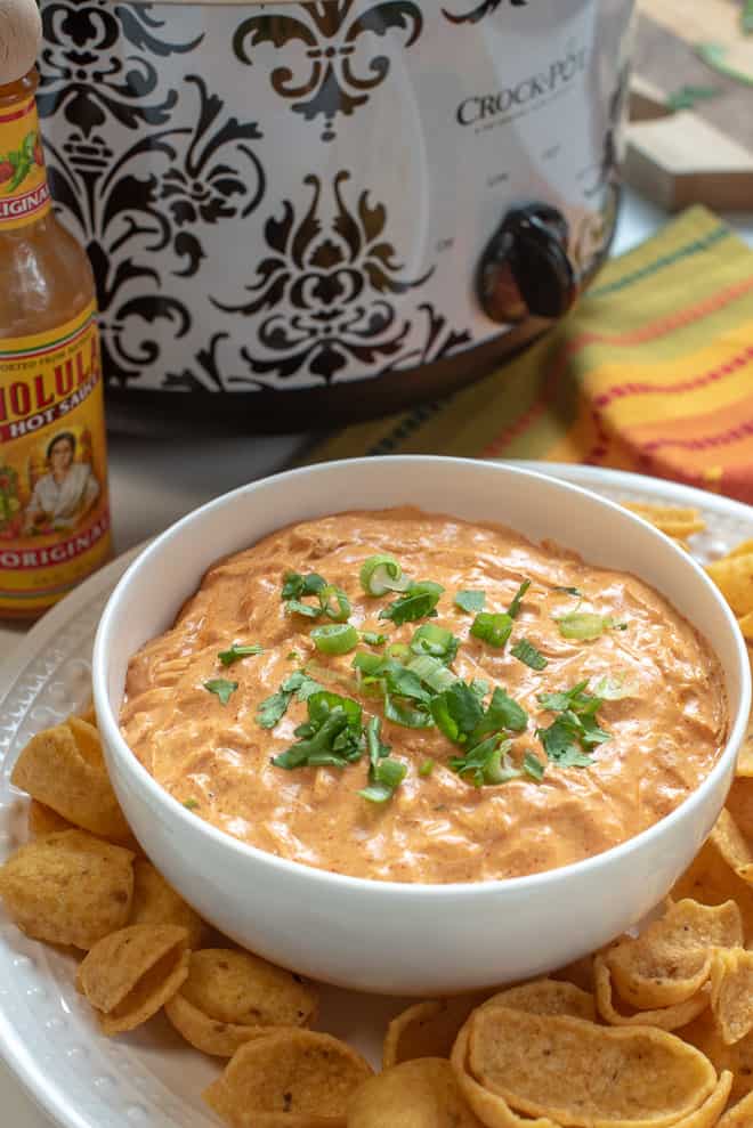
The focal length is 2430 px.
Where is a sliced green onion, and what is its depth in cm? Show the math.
Location: (586, 625)
Opposite edges: (558, 625), (626, 625)
Span in pixels = 626 - 558 = 68 px
True span ≈ 1.6 cm
Depth = focal length · true span / span in pixels = 2430 · 1.6 / 68 = 57.2 cm
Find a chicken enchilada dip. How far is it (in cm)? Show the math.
Location: (426, 699)
Opposite edges: (129, 686), (722, 713)
Span in pixels = √((722 - 129)² + (713 - 686)²) = 594 px
True span ≈ 13.7 cm
Depth = focal length · true span / span in pixels = 2430 · 13.7 / 594 = 56.0 cm
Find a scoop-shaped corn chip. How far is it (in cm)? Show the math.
Location: (672, 954)
Opposite edges: (618, 991), (737, 909)
Span in pixels = √((737 - 618)² + (991 - 909)²) = 145 px
True span ≈ 3.2 cm
Depth = focal length · true span / span in pixels = 2430 · 3.2 / 145 = 53.6 cm
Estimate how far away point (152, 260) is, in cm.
64.1
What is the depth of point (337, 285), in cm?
65.1
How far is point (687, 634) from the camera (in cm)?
59.8
